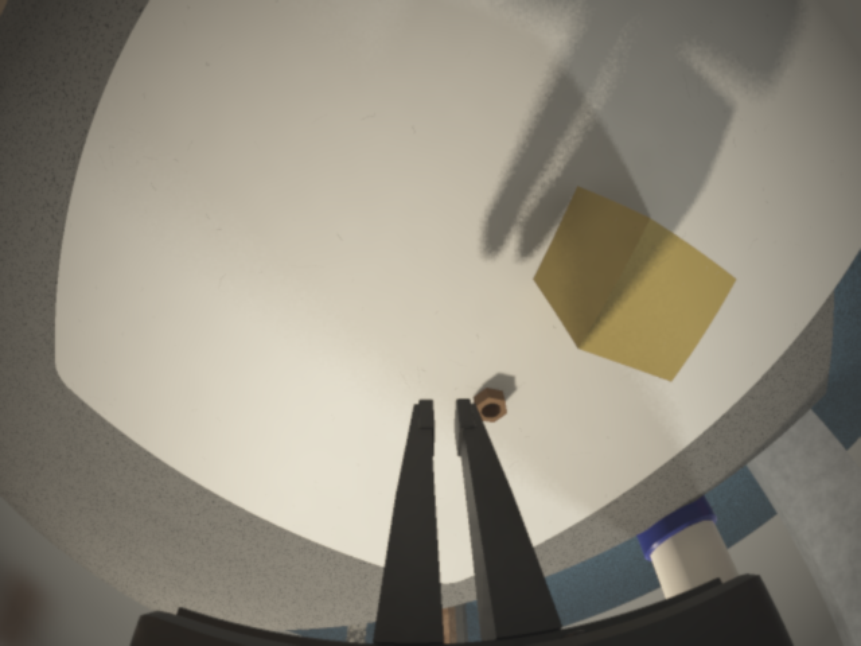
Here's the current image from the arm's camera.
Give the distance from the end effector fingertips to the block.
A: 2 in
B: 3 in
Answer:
B
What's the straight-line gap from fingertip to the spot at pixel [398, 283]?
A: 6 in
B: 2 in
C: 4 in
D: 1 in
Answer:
B
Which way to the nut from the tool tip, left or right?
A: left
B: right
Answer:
B
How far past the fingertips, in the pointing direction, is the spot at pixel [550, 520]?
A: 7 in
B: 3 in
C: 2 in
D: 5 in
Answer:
C
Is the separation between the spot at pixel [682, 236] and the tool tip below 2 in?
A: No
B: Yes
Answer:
A
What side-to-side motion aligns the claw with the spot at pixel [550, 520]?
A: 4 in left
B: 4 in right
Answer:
B
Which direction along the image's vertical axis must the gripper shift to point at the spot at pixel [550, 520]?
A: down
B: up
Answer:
A
